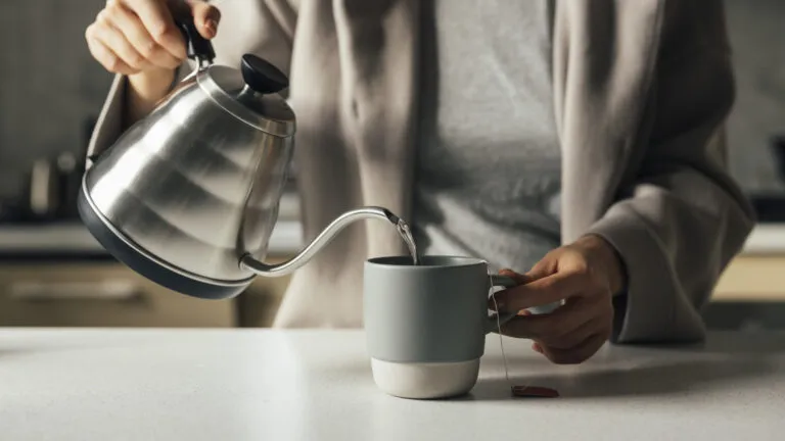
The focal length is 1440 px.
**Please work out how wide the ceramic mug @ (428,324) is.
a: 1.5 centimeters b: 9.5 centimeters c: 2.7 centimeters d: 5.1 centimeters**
b

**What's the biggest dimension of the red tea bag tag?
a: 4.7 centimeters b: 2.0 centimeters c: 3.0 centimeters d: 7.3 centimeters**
c

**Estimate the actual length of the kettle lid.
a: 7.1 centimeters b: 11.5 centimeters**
a

